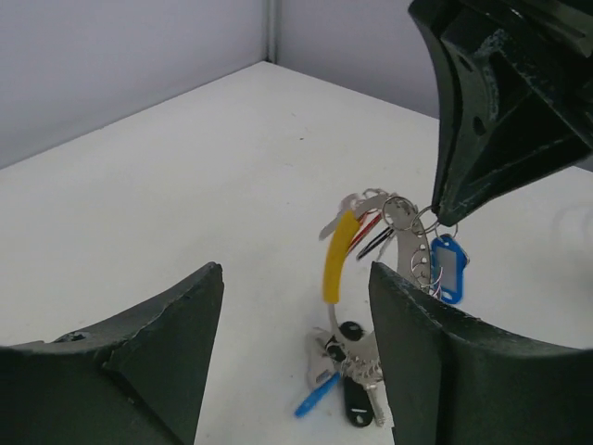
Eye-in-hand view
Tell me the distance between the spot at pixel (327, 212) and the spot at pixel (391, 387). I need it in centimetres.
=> 34.4 centimetres
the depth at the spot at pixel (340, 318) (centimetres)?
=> 35.0 centimetres
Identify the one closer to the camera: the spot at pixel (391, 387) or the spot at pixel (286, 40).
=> the spot at pixel (391, 387)
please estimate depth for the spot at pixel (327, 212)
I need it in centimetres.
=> 45.3 centimetres
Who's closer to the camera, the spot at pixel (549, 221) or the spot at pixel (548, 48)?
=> the spot at pixel (548, 48)
